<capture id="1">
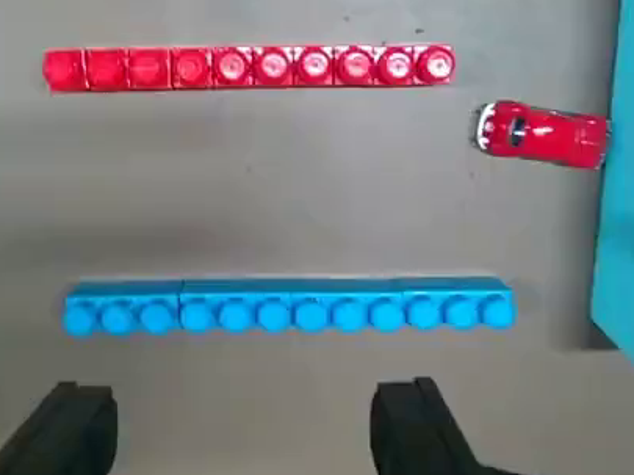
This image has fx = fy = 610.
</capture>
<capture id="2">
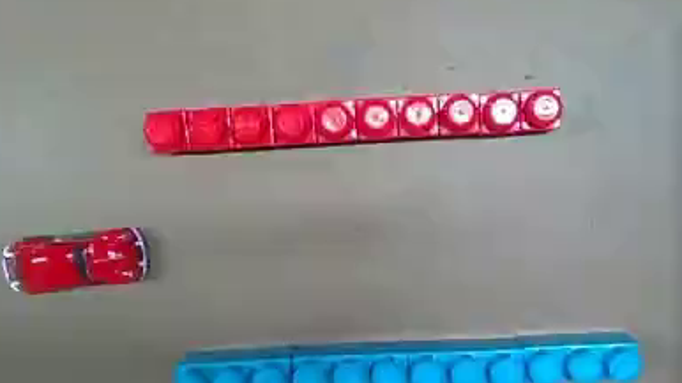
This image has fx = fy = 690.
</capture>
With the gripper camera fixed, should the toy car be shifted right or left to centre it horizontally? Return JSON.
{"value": "right"}

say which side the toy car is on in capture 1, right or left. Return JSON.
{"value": "right"}

